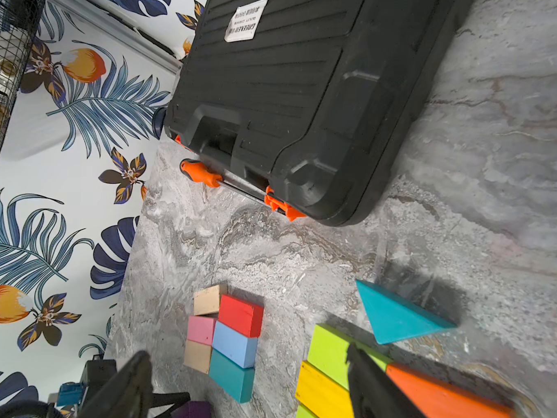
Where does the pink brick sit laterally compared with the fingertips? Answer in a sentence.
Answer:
Measured sideways from the fingers, the position of the pink brick is 7.0 centimetres to the left.
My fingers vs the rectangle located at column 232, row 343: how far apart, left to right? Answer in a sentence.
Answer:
The left/right displacement of the rectangle located at column 232, row 343 relative to the tool tip is 2.3 centimetres to the left.
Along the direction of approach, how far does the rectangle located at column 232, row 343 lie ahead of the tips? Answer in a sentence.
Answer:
The forward distance from the fingertips along the gripper's pointing direction to the rectangle located at column 232, row 343 is 14.6 centimetres.
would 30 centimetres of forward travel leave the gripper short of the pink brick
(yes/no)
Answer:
No
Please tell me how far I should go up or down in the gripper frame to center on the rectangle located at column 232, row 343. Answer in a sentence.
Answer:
The gripper's vertical error to the rectangle located at column 232, row 343, expressed in its own frame, is 17.0 centimetres down.
